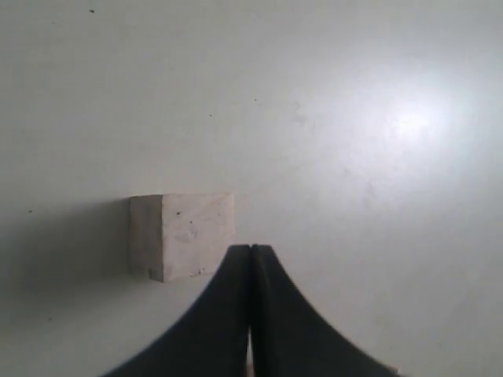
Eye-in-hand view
- Compute the real length of the smallest cube.
- Around 54 mm
- Could you tell me the width of the smallest cube?
- Around 38 mm
